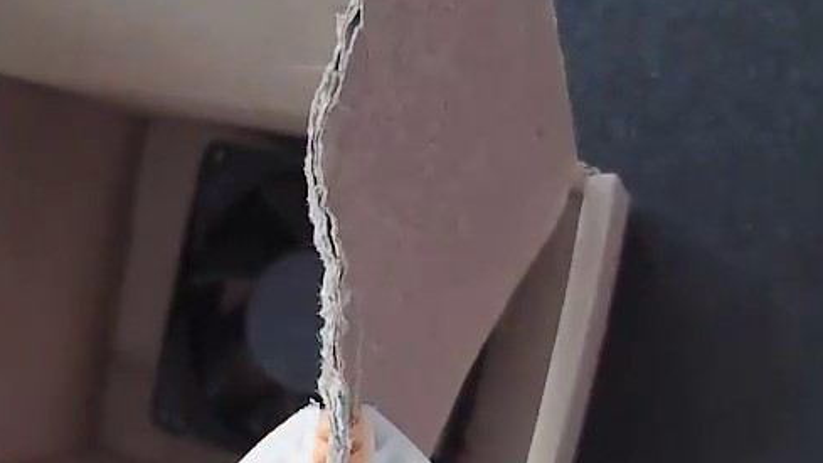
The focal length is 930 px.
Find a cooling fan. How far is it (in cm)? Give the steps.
Pixel: (256, 320)
Endpoints: (226, 446), (272, 145)
Size in the image = √((272 − 226)² + (446 − 145)²) = 304 px
True size ≈ 10.1 cm
Depth = focal length × true size ÷ size in the image = 930 × 10.1 ÷ 304 = 30.9 cm
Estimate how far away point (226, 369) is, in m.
0.307
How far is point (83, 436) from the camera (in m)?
0.326
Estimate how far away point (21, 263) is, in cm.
28.6
